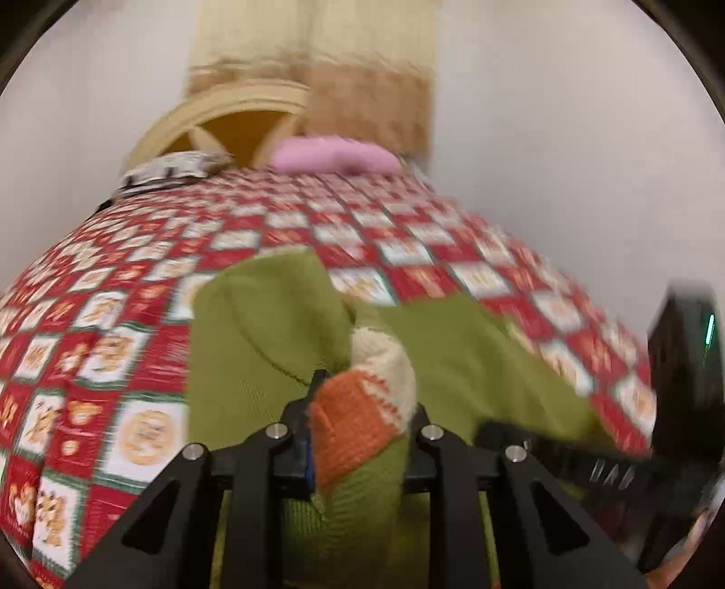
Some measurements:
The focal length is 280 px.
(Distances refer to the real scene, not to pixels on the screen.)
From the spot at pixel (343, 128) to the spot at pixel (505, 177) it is 98 cm.
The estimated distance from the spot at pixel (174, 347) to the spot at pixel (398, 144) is 152 cm.
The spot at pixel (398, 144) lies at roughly 133 cm from the camera.
